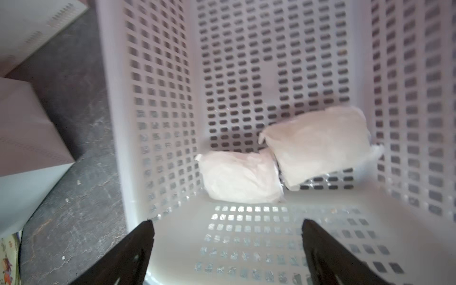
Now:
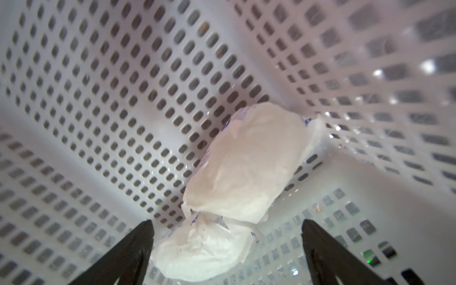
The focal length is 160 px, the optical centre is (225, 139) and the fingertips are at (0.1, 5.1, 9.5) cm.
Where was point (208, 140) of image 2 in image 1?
[291, 114]
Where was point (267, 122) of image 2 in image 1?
[356, 120]
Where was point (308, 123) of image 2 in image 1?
[371, 145]
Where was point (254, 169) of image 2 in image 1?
[328, 141]
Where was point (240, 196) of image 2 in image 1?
[308, 151]
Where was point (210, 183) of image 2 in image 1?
[292, 131]
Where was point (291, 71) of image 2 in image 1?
[384, 106]
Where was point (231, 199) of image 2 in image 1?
[301, 149]
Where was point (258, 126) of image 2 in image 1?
[349, 118]
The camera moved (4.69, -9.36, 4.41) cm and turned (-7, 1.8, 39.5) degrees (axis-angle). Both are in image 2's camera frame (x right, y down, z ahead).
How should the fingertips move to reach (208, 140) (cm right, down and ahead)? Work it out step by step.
Match in image 1: (291, 114)
Lens distortion: small
Corrected for the turn = (291, 114) rotated by (7, -1.8, -39.5) degrees = (250, 59)
Disparity in y = 59 − 140 = -81 px
Pixels from centre = 59 − 139 = -80 px
Depth = (focal length × move down − pixels from centre × move ahead) / disparity = (160 × (-9.36) − (-80) × 4.41) / (-81) = (-1497.6 − (-352.8)) / (-81) = -1144.8 / (-81) = 14.1 cm
Right of the camera = (x − centre x) × depth / focal length = (208 − 225) × 14.1 / 160 = -1.5 cm
Down from the camera = (y − centre y) × depth / focal length = (140 − 139) × 14.1 / 160 = 0.1 cm
From the fingertips = (right, down, depth) − fingertips = (-1.5, 0.1, 14.1) − (0.1, 5.1, 9.5) = (-1.6, -5.0, 4.6) cm
Would closing now pinch that exact spot? no
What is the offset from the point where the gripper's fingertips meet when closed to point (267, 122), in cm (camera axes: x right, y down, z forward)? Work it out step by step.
Match in image 1: (356, 120)
Lens distortion: small
Corrected for the turn = (356, 120) rotated by (7, -1.8, -39.5) degrees = (305, 21)
Disparity in y = 21 − 122 = -101 px
Pixels from centre = 21 − 139 = -118 px
Depth = (focal length × move down − pixels from centre × move ahead) / disparity = (160 × (-9.36) − (-118) × 4.41) / (-101) = (-1497.6 − (-520.38)) / (-101) = -977.22 / (-101) = 9.7 cm
Right of the camera = (x − centre x) × depth / focal length = (267 − 225) × 9.7 / 160 = 2.5 cm
Down from the camera = (y − centre y) × depth / focal length = (122 − 139) × 9.7 / 160 = -1.0 cm
From the fingertips = (right, down, depth) − fingertips = (2.5, -1.0, 9.7) − (0.1, 5.1, 9.5) = (2.4, -6.1, 0.2) cm
Would closing now pinch that exact spot? no
